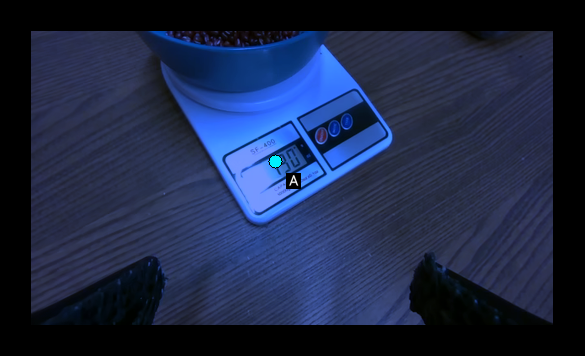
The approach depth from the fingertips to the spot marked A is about 0.132m.
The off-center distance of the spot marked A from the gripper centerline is 0.014m to the left.
